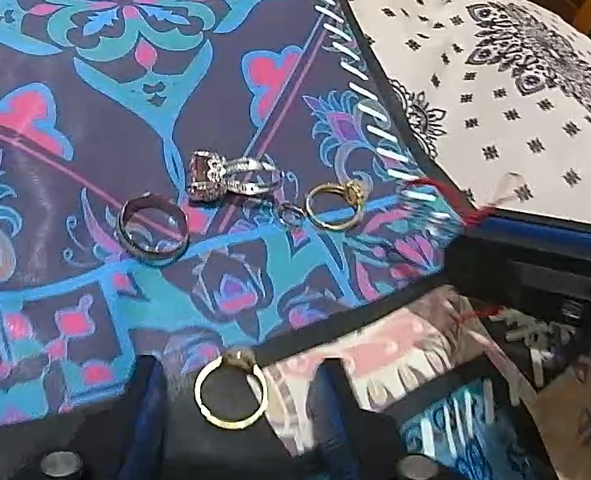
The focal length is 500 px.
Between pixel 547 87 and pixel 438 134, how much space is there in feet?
0.19

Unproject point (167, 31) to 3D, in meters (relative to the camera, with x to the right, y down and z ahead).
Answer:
(-0.044, -0.075, 0.163)

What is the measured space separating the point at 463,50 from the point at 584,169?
9.6 cm

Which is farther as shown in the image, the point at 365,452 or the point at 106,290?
the point at 106,290

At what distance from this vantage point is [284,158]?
17.4cm

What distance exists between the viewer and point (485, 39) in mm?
233

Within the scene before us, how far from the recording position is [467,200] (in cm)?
18.9

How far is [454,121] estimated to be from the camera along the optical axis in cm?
21.2

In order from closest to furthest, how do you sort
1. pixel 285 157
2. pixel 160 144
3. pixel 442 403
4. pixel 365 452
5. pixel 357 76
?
pixel 365 452
pixel 442 403
pixel 160 144
pixel 285 157
pixel 357 76

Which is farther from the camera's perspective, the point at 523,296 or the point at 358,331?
the point at 358,331

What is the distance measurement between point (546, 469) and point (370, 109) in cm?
15.3

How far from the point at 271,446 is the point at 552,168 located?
0.15 meters

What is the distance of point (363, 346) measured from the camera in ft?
0.45

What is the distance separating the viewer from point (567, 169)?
0.590ft

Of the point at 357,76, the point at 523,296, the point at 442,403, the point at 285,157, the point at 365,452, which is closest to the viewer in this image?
the point at 365,452

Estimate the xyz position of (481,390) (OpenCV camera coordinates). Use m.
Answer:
(0.060, 0.047, 0.144)

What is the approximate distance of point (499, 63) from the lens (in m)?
0.22

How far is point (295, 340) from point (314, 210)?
0.169ft

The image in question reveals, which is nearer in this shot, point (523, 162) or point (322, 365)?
point (322, 365)

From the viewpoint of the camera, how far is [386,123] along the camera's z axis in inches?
8.04

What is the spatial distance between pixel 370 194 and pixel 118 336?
107 millimetres

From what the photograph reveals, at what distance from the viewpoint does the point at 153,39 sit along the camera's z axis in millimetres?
159

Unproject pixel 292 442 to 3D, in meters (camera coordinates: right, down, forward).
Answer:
(0.000, 0.050, 0.116)
